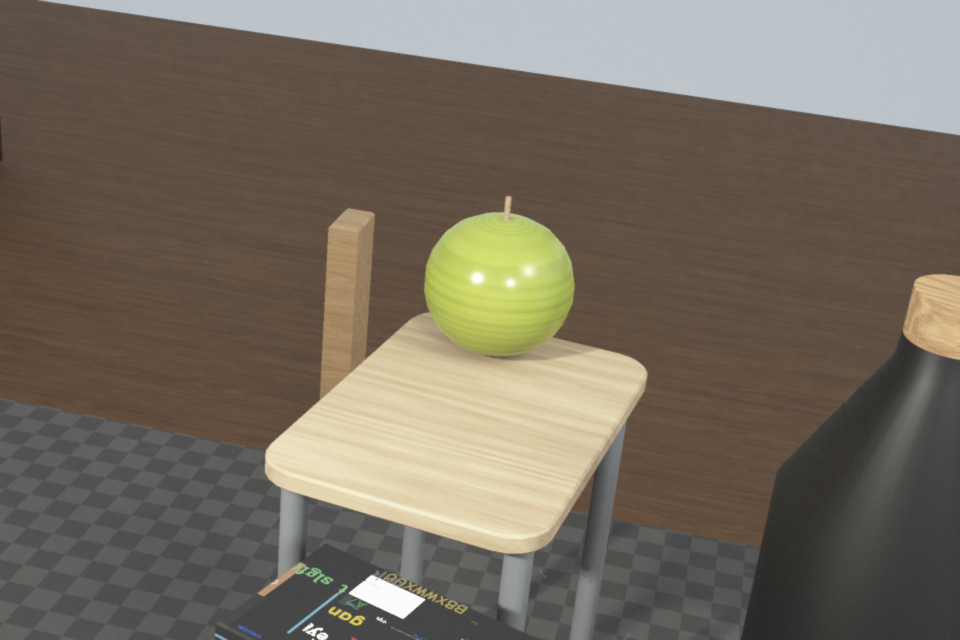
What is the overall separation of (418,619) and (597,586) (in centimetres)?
21.6

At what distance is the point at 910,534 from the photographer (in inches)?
16.26

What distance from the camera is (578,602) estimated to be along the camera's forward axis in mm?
636

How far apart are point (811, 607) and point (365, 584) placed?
0.145 m

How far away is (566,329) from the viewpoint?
276.0cm

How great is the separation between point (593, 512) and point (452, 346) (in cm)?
10.1

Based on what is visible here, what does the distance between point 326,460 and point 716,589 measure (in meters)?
0.378

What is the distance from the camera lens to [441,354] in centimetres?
58.6

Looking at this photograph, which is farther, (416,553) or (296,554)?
(416,553)

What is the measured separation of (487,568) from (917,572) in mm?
414

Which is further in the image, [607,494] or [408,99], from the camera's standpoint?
[408,99]

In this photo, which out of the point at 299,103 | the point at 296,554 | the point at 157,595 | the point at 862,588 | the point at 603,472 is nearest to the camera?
the point at 862,588

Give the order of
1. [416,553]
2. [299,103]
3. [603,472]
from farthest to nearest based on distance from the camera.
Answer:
[299,103]
[416,553]
[603,472]

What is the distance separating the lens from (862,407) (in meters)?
0.432

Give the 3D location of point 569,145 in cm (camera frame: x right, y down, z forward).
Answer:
(26.2, -51.0, 394.5)

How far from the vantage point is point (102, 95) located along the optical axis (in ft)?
12.994

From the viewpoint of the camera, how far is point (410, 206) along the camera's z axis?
131.58 inches

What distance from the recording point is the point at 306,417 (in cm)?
52.5

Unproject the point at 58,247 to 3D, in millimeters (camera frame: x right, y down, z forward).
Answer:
(-906, -156, 2899)

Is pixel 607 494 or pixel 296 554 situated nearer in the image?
pixel 296 554

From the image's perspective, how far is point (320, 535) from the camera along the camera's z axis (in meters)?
0.813

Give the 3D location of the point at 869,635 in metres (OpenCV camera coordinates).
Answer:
(0.122, 0.099, 0.423)

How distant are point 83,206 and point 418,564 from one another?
2.652 meters
